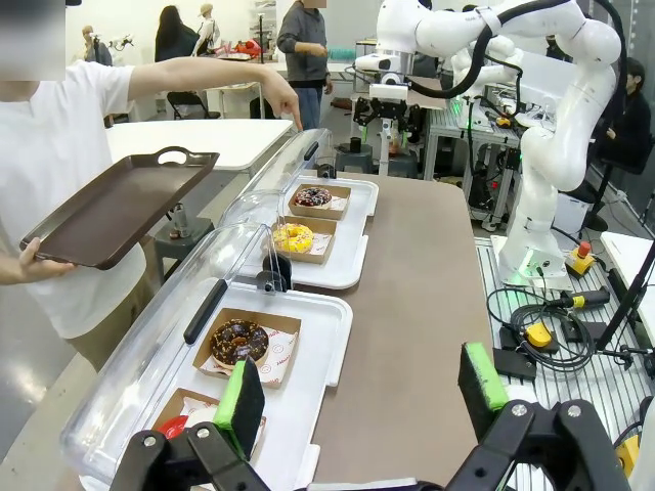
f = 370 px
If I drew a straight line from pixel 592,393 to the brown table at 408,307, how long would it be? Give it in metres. About 0.490 m
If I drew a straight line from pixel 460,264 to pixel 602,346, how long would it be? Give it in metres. About 0.376 m
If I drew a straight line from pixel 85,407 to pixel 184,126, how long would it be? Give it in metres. About 1.680 m
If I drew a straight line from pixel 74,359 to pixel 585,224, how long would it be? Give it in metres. About 3.576 m
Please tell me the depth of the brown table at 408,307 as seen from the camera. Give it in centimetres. About 67.0 cm
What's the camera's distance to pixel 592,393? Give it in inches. About 24.8 in
